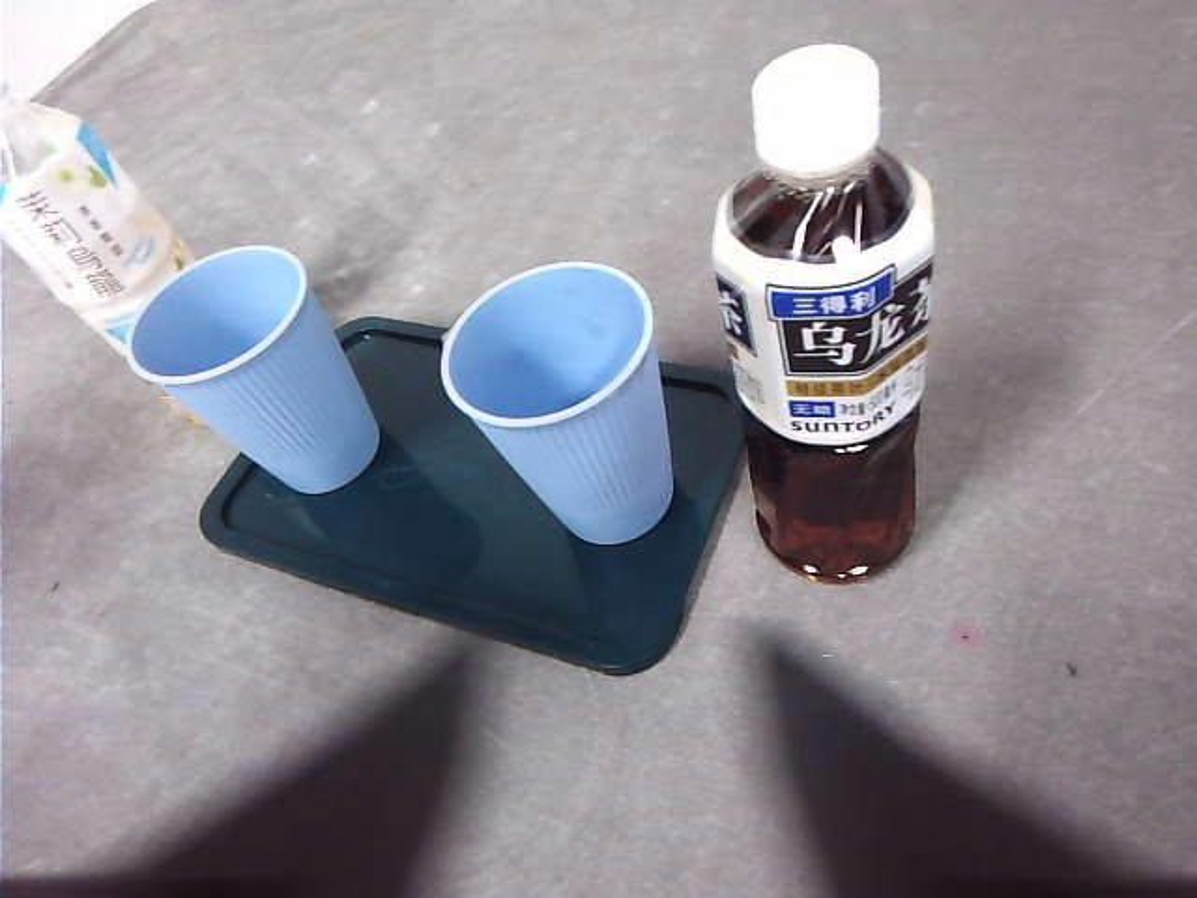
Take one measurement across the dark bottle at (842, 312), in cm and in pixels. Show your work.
Actual size: about 5.9 cm
Opposite edges: (721, 312), (928, 312)
Apparent size = 928 - 721 = 207 px
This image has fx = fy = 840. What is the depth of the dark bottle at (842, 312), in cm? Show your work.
Depth = focal length * actual size / apparent size = 840 * 5.9 / 207 = 23.9 cm
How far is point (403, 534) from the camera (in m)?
0.40
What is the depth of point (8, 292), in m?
0.60
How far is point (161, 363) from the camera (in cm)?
35.9
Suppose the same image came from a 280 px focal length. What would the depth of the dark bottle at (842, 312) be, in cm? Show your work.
Depth = focal length * actual size / apparent size = 280 * 5.9 / 207 = 8.0 cm
